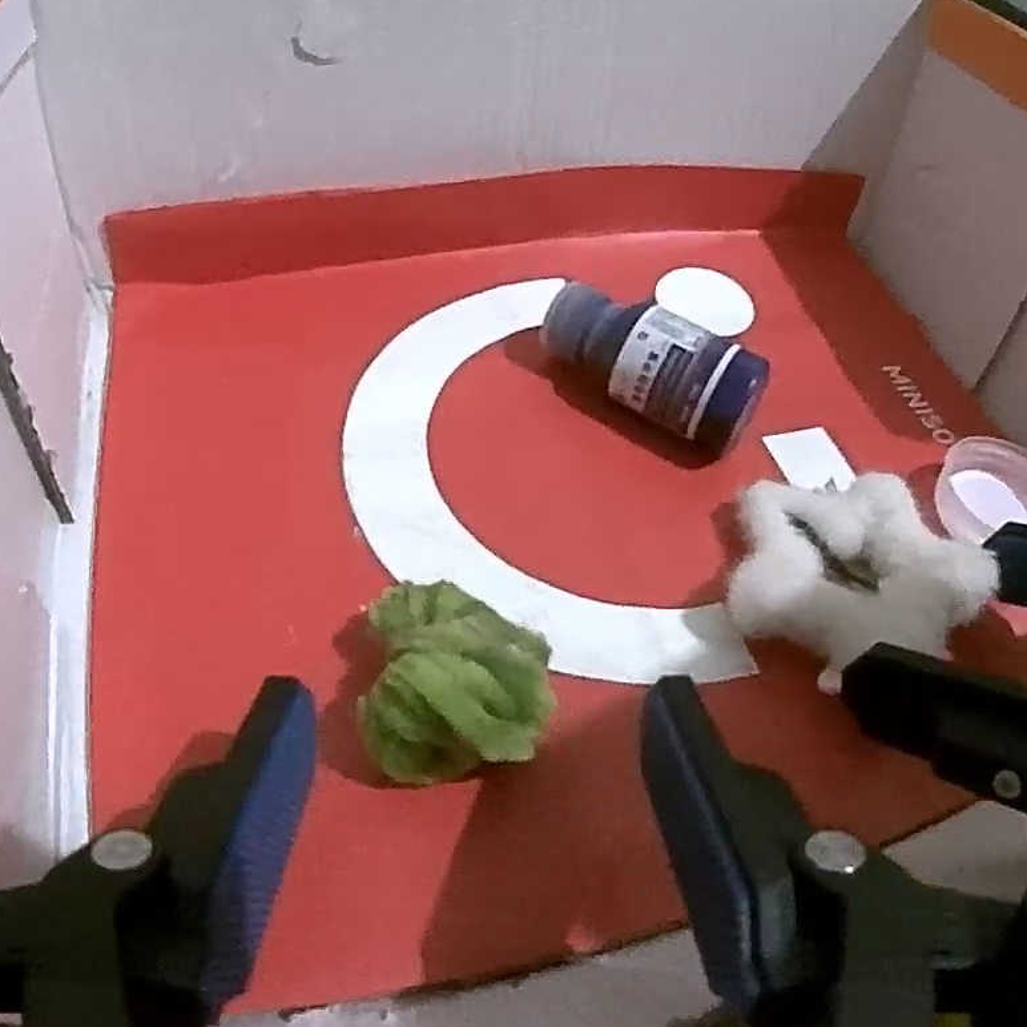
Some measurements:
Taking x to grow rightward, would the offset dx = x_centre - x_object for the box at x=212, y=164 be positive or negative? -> Positive.
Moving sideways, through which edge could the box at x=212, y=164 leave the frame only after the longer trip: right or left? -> Right.
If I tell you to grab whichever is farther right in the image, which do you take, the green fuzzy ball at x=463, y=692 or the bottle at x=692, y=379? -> The bottle.
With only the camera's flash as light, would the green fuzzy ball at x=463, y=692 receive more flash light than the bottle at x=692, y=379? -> Yes.
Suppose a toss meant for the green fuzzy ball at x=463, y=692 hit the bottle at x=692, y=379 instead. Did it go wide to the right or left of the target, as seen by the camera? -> Right.
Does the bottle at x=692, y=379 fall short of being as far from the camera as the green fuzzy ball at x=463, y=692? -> No.
